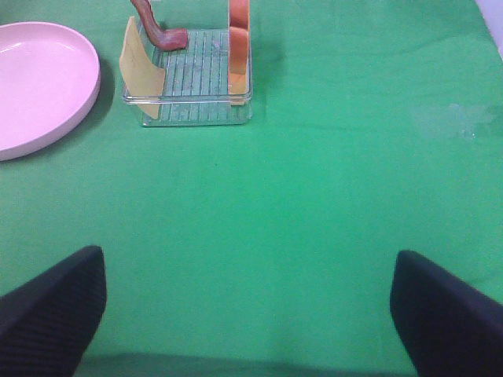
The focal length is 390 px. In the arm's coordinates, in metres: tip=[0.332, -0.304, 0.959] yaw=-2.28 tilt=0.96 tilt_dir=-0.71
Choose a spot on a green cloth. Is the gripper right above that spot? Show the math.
Green cloth: pixel (252, 239)
Spot straight below the gripper: (244, 375)
Error right in the picture ≈ 0.007 m
Error up in the picture ≈ 0.109 m
Picture right, in the arm's axes = (cos(yaw), sin(yaw)) = (cos(-2.28), sin(-2.28)) = (-0.651, -0.759)
Picture up, in the arm's axes = (-sin(yaw), cos(yaw)) = (0.759, -0.651)
Move = error right × picture right + error up × picture up = 0.007 × (-0.651, -0.759) + 0.109 × (0.759, -0.651) = (0.078, -0.076) m
Goal = tip + move = (0.332, -0.304) + (0.078, -0.076) = (0.410, -0.380) m
Length of the move = √(0.078² + (-0.076)²) = 0.109 m
Lined up (within 0.02 m)? 0.109 ≥ 0.02, so no
